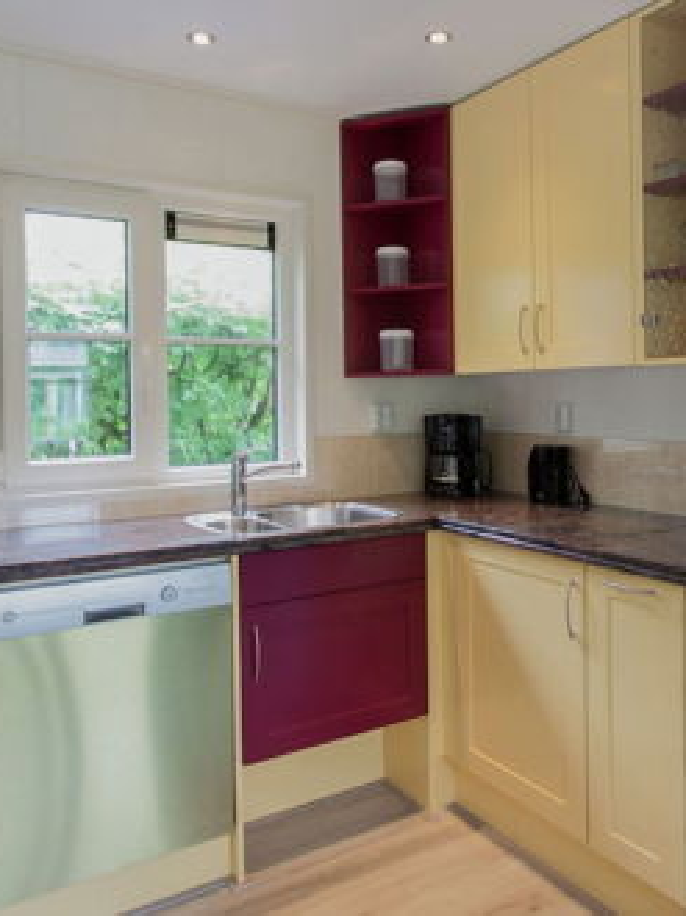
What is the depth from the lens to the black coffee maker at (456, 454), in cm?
300.6
